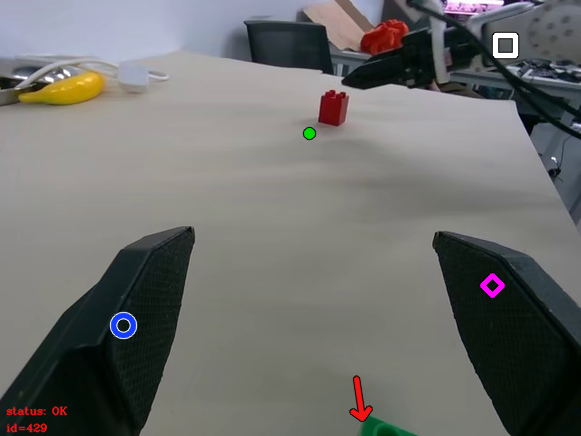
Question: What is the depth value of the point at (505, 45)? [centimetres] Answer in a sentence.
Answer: The point at (505, 45) sits about 38.0cm away.

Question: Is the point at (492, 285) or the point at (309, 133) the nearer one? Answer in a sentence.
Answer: It's the point at (492, 285).

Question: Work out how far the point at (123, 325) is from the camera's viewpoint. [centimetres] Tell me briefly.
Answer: 6.1cm.

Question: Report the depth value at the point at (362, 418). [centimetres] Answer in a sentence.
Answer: I'd say 14.1cm.

